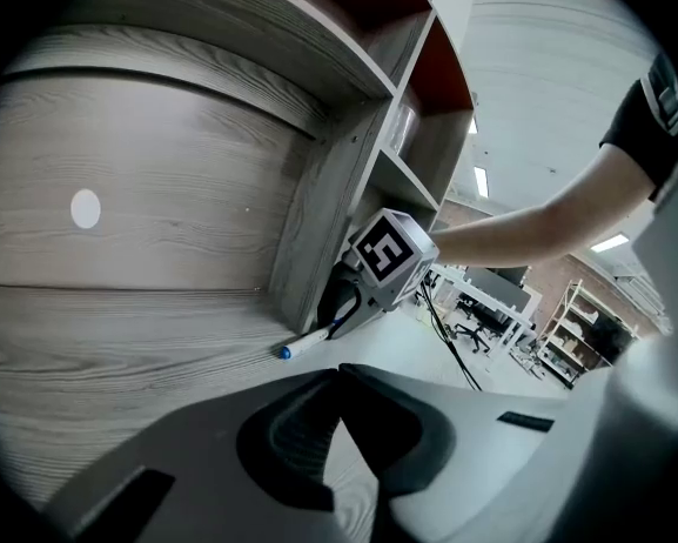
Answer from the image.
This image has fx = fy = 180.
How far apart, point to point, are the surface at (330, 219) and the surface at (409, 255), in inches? 4.0 inches
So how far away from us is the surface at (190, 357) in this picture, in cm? 14.2 centimeters
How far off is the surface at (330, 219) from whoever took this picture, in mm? 209 millimeters
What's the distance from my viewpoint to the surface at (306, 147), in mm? 244 millimeters
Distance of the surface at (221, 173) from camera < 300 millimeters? yes
